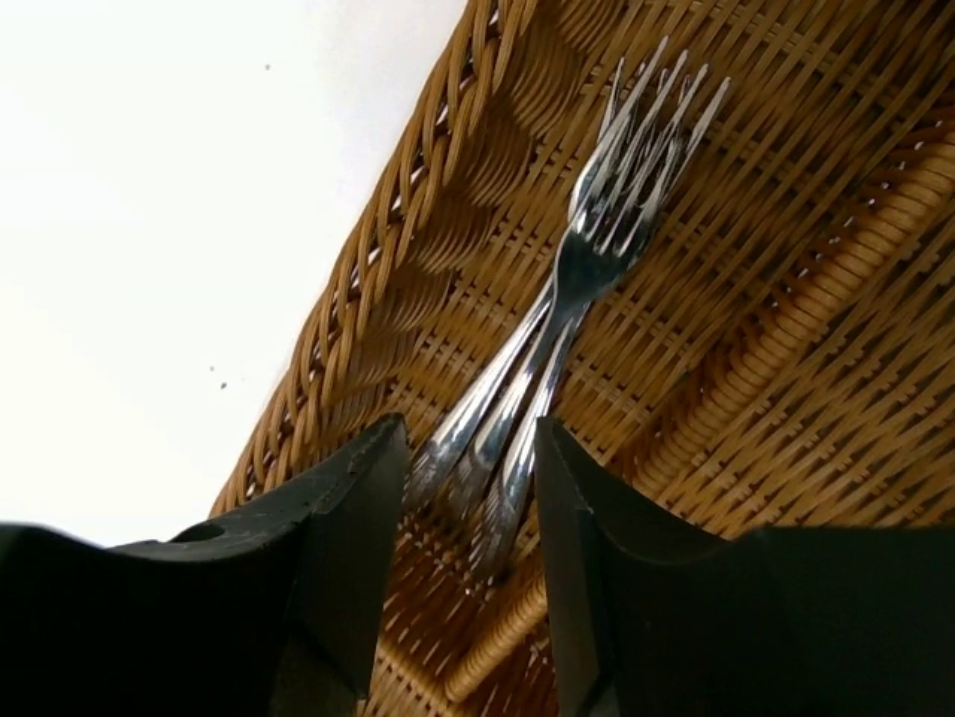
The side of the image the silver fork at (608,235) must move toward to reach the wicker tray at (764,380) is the right.
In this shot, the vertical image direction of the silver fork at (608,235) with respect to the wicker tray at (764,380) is up.
